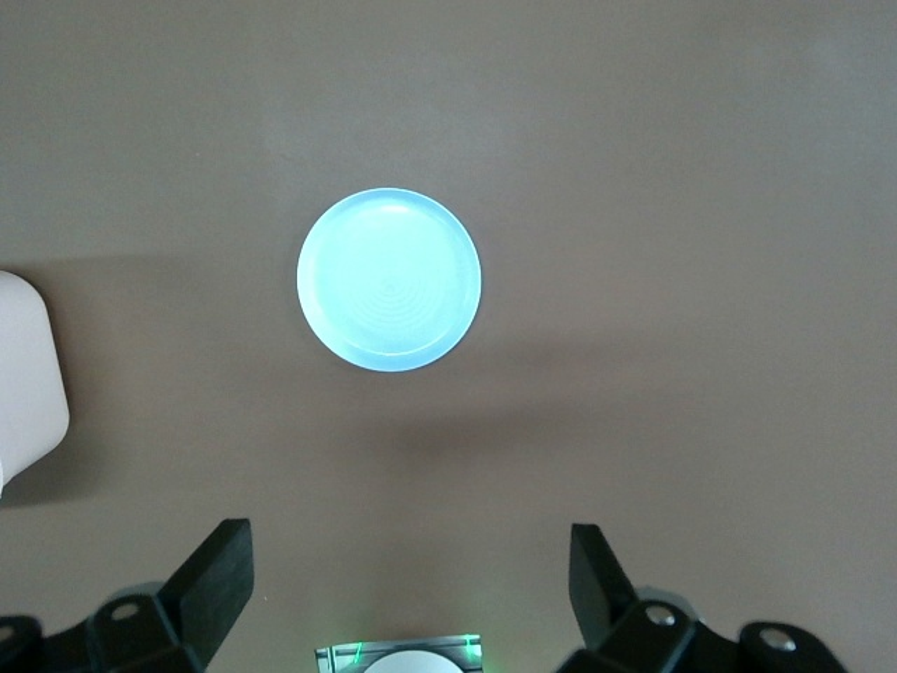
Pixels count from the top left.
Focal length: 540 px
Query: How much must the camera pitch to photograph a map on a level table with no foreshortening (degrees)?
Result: 11
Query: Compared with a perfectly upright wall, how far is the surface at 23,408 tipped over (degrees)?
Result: 13
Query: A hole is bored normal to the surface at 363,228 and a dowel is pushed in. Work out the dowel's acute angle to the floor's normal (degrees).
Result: 2
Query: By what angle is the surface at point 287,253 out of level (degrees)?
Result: 0
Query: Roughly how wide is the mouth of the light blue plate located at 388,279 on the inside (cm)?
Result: 17.2
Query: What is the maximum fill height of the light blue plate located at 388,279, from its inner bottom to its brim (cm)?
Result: 1.0
